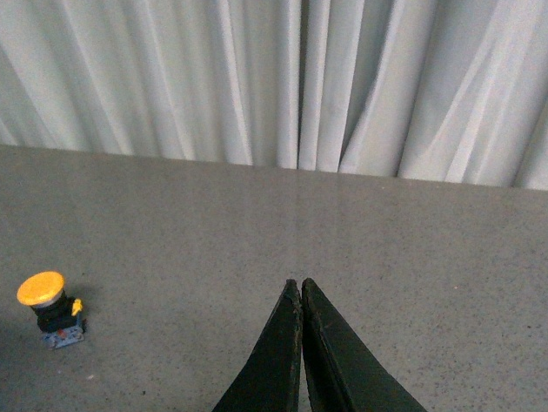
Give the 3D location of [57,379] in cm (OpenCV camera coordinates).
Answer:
(-19.2, 15.4, 30.1)

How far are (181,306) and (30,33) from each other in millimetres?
582

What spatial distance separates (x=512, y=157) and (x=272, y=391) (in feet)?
2.06

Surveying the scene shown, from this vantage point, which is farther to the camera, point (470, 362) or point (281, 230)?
point (281, 230)

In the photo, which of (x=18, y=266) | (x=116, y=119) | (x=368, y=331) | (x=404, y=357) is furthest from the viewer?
(x=116, y=119)

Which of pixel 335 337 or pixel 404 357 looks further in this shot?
pixel 404 357

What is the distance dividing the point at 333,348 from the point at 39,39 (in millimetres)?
774

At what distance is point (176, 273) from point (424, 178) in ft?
1.39

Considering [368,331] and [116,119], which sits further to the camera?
[116,119]

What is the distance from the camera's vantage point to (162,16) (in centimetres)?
54.7

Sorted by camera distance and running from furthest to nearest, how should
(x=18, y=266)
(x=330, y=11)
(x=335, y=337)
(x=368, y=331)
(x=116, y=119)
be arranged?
(x=116, y=119) → (x=330, y=11) → (x=18, y=266) → (x=368, y=331) → (x=335, y=337)

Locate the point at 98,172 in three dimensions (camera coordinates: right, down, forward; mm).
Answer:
(-327, -63, 643)

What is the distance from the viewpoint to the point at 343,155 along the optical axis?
59.9 cm

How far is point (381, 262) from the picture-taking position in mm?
420

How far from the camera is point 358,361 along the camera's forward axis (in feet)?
0.22

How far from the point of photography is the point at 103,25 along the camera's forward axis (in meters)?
0.59

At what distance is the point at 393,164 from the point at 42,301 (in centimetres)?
53.7

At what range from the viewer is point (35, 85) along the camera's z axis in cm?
65.0

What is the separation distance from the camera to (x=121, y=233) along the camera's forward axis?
0.48 metres

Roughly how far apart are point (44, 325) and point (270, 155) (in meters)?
0.45

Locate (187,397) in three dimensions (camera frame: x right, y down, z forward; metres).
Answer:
(-0.073, 0.161, 0.286)

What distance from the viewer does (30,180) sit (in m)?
0.62

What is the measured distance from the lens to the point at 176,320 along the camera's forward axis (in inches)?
13.88
